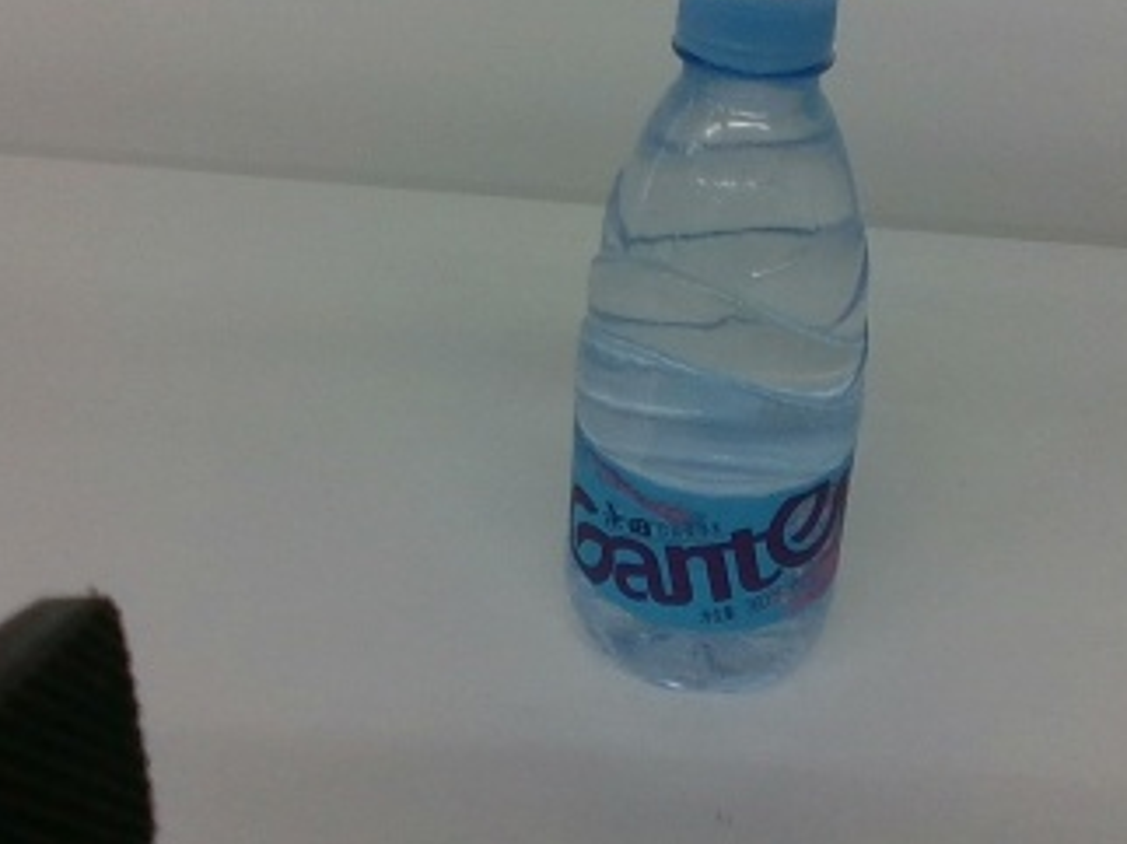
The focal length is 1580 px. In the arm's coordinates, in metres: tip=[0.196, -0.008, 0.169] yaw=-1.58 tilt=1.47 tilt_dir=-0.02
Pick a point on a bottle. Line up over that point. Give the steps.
Bottle: pixel (722, 330)
Spot straight below the gripper: below the picture
Gap right in the picture ≈ 0.014 m
Gap up in the picture ≈ 0.201 m
Picture right, in the arm's axes = (cos(yaw), sin(yaw)) = (cos(-1.58), sin(-1.58)) = (-0.009, -1.000)
Picture up, in the arm's axes = (-sin(yaw), cos(yaw)) = (1.000, -0.009)
Move = gap right × picture right + gap up × picture up = 0.014 × (-0.009, -1.000) + 0.201 × (1.000, -0.009) = (0.201, -0.016) m
Goal = tip + move = (0.196, -0.008) + (0.201, -0.016) = (0.397, -0.024) m
Length of the move = √(0.201² + (-0.016)²) = 0.202 m
Lined up before moving (within 0.02 m)? 0.202 ≥ 0.02, so no
